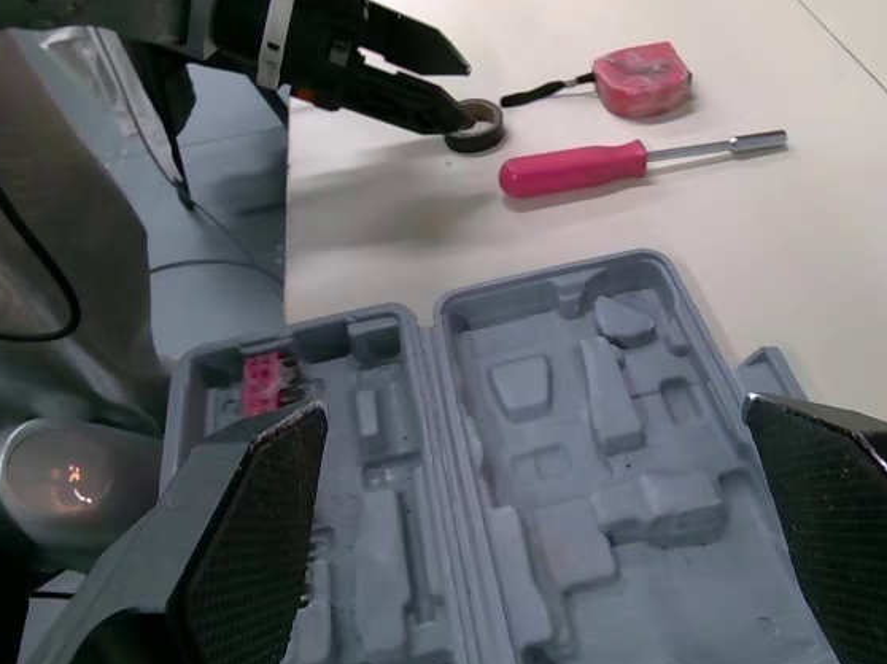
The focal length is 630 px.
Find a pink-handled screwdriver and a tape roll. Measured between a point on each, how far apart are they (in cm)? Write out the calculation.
Pink-handled screwdriver: pixel (595, 166), depth ~ 36.4 cm
Tape roll: pixel (485, 134), depth ~ 39.4 cm
Difference in the image plane ~ 7.1 cm
Depth difference = 39.4 - 36.4 = 3.0 cm
Total distance = sqrt(difference in the image plane**2 + depth difference**2) = sqrt(7.1**2 + 3.0**2) = 7.7 cm
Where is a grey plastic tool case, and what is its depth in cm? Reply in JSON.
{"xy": [549, 528], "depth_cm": 24.7}
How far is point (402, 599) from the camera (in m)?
0.23
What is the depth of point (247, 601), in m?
0.07
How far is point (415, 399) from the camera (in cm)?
27.5
